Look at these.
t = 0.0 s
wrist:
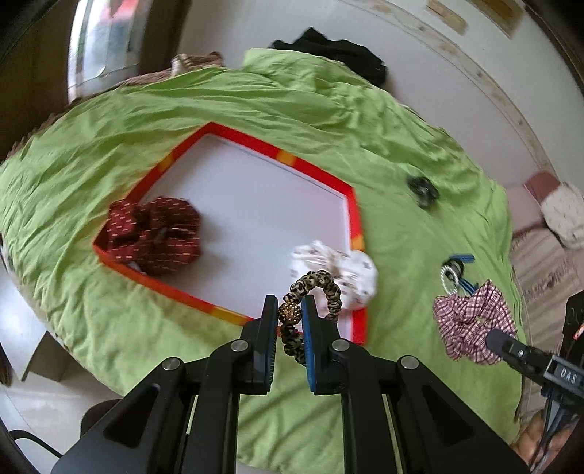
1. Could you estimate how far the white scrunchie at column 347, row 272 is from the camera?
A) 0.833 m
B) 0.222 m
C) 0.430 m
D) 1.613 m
B
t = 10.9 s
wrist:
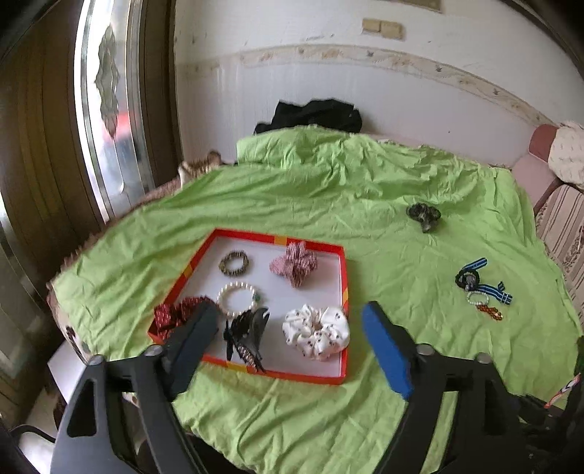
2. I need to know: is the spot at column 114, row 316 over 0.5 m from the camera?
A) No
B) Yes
A
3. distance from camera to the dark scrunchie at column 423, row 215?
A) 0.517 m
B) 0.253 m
A
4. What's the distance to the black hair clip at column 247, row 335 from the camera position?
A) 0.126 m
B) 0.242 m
B
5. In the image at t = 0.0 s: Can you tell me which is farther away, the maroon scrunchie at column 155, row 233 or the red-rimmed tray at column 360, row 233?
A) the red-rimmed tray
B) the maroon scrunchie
A
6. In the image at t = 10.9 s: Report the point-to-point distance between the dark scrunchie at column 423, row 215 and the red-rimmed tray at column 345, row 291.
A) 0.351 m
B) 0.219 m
A
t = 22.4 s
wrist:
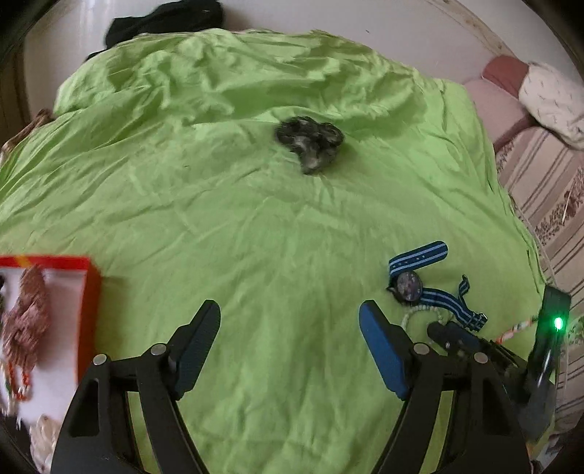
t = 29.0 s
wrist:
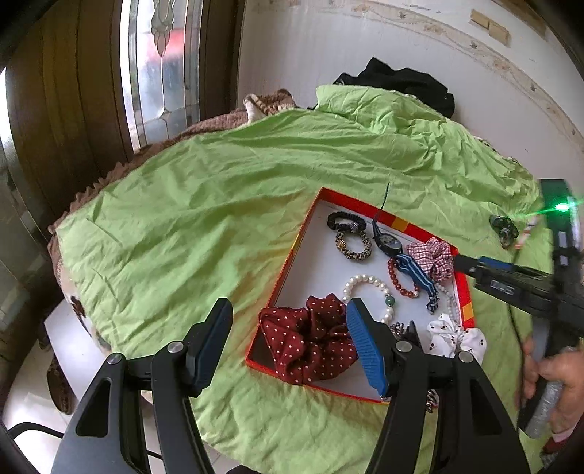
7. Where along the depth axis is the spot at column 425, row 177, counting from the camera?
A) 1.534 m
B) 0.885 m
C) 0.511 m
C
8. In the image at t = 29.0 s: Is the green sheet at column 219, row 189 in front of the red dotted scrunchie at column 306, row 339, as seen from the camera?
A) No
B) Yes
A
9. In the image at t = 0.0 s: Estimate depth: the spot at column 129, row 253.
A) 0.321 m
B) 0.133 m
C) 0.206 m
B
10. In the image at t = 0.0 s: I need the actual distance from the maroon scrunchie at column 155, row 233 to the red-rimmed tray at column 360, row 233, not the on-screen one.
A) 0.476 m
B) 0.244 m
B
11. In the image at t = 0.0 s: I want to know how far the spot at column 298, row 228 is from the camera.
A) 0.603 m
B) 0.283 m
B
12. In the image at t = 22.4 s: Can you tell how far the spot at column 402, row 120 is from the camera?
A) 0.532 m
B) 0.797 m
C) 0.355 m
C
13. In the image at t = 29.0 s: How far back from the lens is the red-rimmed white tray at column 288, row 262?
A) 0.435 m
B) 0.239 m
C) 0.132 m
B
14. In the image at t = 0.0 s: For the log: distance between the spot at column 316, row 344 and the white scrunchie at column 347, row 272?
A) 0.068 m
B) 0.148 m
B
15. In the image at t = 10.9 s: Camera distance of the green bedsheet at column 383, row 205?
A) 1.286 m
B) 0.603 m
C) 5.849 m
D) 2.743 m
B
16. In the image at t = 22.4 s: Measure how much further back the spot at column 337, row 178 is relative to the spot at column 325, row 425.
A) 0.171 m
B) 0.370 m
A
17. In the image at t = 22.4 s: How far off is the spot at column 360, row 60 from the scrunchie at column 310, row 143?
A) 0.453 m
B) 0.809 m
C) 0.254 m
C
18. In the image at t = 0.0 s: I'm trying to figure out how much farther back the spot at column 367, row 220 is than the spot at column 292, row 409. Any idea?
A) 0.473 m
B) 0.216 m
B
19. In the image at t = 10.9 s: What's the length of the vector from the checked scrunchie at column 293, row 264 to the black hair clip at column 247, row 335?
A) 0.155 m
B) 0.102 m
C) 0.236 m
A
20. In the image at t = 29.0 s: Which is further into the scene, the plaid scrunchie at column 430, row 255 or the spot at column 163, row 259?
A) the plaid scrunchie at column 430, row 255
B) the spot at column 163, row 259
A
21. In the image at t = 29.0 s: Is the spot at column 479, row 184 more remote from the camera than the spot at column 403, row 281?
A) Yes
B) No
A
